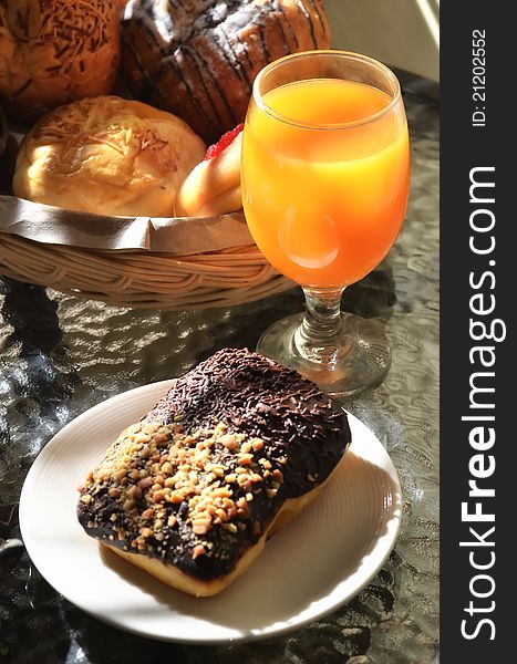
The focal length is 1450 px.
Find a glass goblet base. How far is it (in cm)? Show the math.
Location: (333, 358)
Endpoints: (258, 342), (390, 363)
Apparent span = √((390 − 258)² + (363 − 342)²) = 134 px
Physical span ≈ 6.8 cm
Depth = focal length × physical span / apparent span = 1450 × 6.8 / 134 = 73.6 cm
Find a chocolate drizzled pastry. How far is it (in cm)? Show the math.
Location: (215, 468)
Endpoints: (111, 546), (319, 391)
Apparent span = √((319 − 111)² + (546 − 391)²) = 259 px
Physical span ≈ 10.8 cm
Depth = focal length × physical span / apparent span = 1450 × 10.8 / 259 = 60.5 cm
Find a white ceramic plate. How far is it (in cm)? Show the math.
Location: (249, 600)
Endpoints: (20, 524), (389, 553)
Apparent span = √((389 − 20)² + (553 − 524)²) = 370 px
Physical span ≈ 15.2 cm
Depth = focal length × physical span / apparent span = 1450 × 15.2 / 370 = 59.6 cm
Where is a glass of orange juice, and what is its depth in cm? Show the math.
Location: (324, 204)
Endpoints: (324, 51), (331, 393)
Apparent span = √((331 − 324)² + (393 − 51)²) = 342 px
Physical span ≈ 16.1 cm
Depth = focal length × physical span / apparent span = 1450 × 16.1 / 342 = 68.3 cm
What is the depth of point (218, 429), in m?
0.61
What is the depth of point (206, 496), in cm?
58.8
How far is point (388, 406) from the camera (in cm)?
70.5
